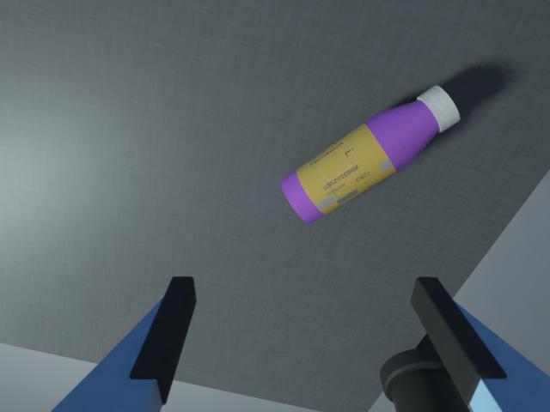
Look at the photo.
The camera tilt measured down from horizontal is 62 deg.
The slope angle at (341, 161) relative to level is 40 deg.
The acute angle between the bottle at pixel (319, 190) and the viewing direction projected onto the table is 47 deg.
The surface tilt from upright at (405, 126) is 55 deg.
